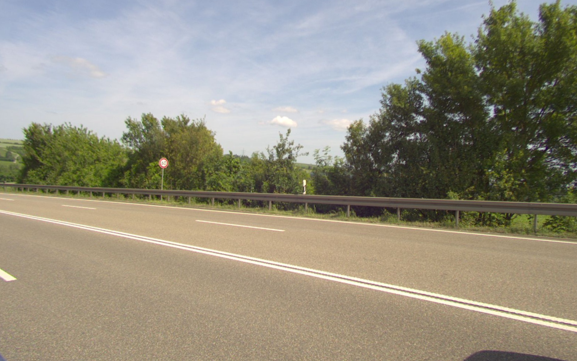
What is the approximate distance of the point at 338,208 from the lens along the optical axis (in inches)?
646

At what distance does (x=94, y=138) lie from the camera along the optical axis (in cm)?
3883

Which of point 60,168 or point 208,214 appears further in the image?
point 60,168

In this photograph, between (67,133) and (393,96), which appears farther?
(67,133)

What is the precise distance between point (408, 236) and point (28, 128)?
4541 cm

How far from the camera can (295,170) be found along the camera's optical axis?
20.3 meters

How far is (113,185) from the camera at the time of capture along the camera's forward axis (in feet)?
96.8

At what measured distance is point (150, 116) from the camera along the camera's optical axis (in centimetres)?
2817

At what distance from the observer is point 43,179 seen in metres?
39.4

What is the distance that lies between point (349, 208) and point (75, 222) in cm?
1070

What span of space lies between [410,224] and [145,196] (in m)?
20.4

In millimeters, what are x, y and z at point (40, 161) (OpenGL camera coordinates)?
(-26543, 2038, -39239)

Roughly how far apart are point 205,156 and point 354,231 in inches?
588

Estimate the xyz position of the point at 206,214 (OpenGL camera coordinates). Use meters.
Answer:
(-3.55, -1.42, -16.00)

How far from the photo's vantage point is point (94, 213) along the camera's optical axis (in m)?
16.7

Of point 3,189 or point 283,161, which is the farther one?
point 3,189

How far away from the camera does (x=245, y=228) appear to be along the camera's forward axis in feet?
36.7

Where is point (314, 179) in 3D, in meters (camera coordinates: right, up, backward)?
(1.40, 0.03, -19.71)

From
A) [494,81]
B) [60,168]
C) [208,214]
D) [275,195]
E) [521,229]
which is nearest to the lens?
[521,229]

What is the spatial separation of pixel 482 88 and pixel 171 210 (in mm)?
14227

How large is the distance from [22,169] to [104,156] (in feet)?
52.4

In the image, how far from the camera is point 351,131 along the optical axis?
17159 millimetres

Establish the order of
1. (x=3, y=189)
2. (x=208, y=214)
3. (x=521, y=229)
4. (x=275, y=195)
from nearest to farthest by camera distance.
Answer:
(x=521, y=229) < (x=208, y=214) < (x=275, y=195) < (x=3, y=189)
